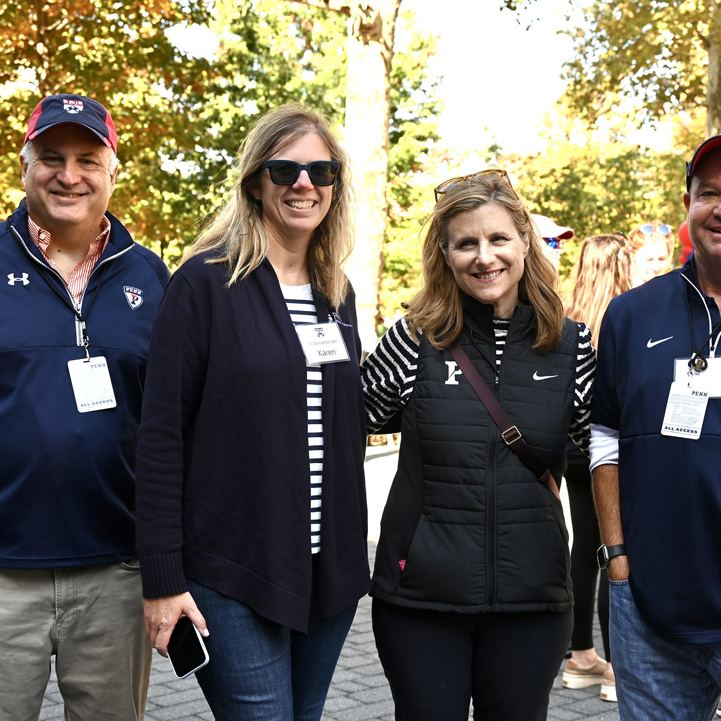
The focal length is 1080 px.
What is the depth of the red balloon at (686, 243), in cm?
567.6
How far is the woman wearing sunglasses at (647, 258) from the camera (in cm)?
618.8
